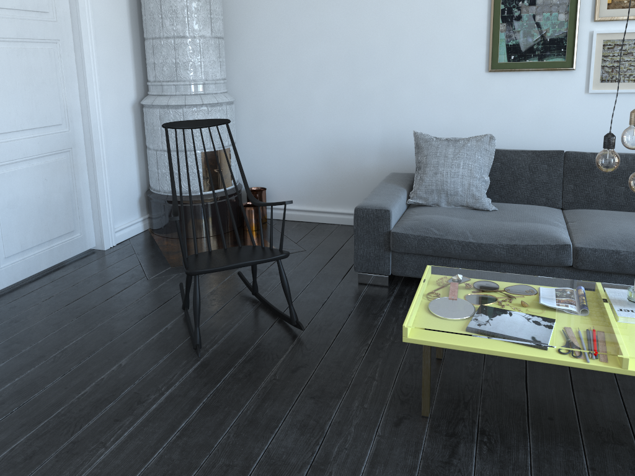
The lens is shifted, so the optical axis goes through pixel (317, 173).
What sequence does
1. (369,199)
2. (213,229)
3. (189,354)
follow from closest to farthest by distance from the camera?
(189,354) → (369,199) → (213,229)

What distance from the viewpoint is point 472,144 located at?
11.5 ft

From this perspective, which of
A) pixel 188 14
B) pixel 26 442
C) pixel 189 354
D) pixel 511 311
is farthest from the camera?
pixel 511 311

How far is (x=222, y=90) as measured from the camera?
167 inches

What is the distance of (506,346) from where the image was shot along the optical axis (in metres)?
1.86

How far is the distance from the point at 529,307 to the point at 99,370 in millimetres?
10329

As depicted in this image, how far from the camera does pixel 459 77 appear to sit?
3.95 metres

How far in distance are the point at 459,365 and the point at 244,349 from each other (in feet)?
3.22

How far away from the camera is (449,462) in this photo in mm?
1819

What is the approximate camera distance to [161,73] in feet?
13.3

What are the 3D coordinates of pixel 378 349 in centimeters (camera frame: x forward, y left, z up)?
(253, -28, -82)

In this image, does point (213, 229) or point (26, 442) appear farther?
point (213, 229)

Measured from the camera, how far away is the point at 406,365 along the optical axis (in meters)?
2.40

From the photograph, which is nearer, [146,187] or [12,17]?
[12,17]

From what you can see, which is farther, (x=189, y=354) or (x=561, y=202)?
(x=561, y=202)

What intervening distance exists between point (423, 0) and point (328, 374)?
273 centimetres

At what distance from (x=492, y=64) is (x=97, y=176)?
2.90 m

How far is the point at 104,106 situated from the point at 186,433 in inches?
104

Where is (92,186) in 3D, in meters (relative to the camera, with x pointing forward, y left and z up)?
(3.90, 1.61, -0.10)

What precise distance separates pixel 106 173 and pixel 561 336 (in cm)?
951

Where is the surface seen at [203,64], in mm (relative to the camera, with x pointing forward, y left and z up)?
(4058, 850, 804)

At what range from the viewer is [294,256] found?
376 cm

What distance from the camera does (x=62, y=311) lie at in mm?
3004
